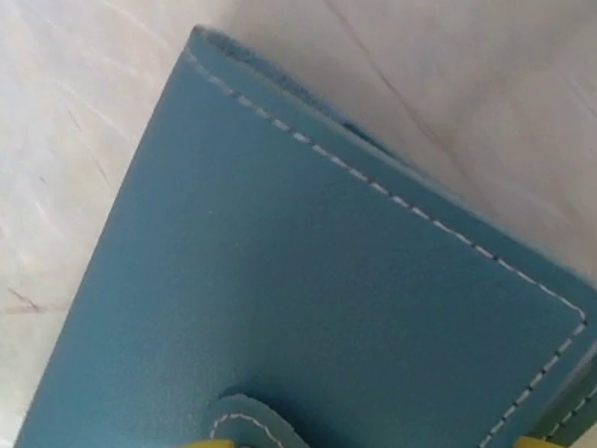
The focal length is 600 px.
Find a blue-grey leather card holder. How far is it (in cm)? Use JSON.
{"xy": [277, 268], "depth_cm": 8.4}
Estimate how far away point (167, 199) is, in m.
0.088
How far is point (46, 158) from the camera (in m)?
0.113
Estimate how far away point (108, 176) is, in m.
0.110
